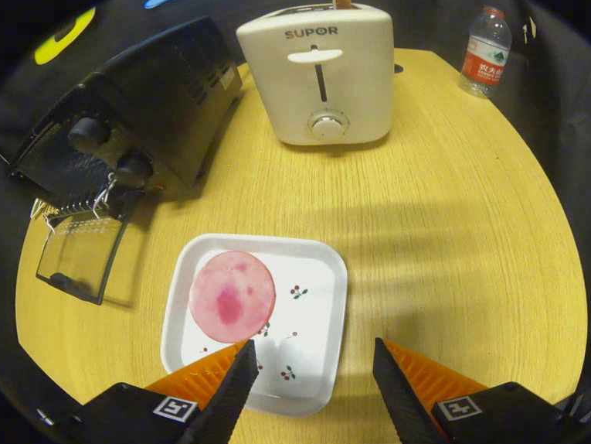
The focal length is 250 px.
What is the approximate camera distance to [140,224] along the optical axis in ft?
0.890

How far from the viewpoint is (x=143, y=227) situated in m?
0.266

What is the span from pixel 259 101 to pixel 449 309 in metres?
0.388

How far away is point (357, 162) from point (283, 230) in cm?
10.7

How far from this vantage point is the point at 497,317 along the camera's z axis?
13.2cm

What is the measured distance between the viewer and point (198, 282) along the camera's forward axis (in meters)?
0.204

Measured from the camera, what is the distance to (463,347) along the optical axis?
5.03 inches

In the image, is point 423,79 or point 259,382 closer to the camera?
point 259,382

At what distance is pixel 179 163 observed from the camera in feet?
0.758

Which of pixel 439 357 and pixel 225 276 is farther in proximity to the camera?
pixel 225 276

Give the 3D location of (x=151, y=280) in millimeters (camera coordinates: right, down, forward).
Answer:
(-156, 66, 225)

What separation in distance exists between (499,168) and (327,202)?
0.659 ft

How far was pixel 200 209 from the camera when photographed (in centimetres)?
25.5

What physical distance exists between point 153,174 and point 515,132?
0.456 meters

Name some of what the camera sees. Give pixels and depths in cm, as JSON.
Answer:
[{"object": "food slice", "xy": [232, 296], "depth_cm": 18.9}, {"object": "toaster oven", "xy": [128, 128], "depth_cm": 16.7}, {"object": "table", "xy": [460, 247], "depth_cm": 17.2}, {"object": "plate", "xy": [314, 324], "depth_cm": 16.6}]

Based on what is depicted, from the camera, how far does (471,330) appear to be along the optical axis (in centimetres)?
13.4

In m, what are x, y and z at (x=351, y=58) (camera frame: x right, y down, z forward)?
(0.040, -0.158, 0.159)
